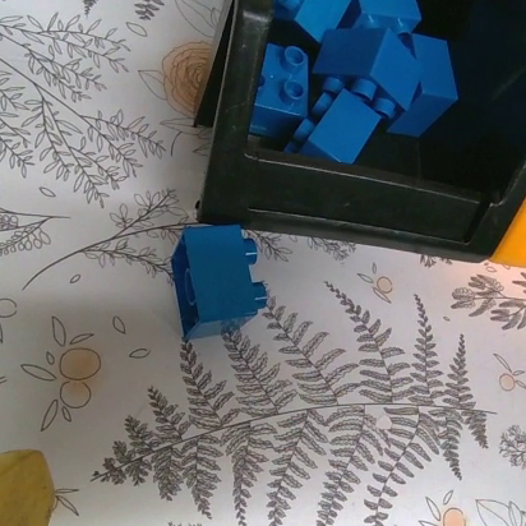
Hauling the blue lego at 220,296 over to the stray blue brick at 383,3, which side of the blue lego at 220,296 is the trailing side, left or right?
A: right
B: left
B
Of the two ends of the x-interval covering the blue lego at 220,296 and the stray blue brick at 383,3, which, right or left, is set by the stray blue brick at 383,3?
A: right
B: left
A
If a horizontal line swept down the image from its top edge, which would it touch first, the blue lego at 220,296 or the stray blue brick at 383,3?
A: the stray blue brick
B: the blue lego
A
